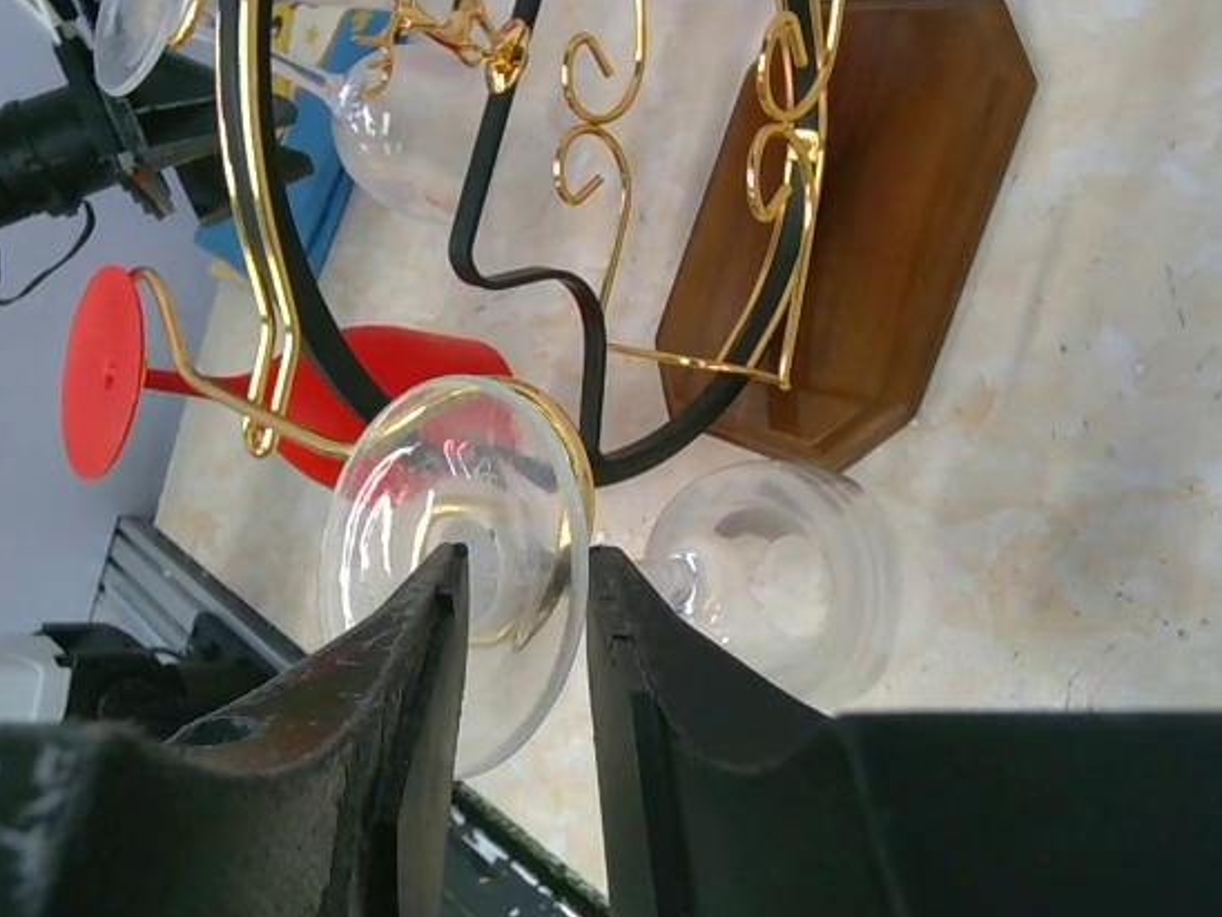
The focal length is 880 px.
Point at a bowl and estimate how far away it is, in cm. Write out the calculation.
Pixel: (774, 581)
Edge pixels: (682, 489), (895, 639)
Size in pixels = √((895 - 682)² + (639 - 489)²) = 261 px
Actual size ≈ 12.0 cm
Distance from the camera = focal length · actual size / size in pixels = 880 · 12.0 / 261 = 40.5 cm
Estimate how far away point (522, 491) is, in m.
0.16
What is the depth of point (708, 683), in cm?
8.4
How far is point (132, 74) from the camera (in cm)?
28.3
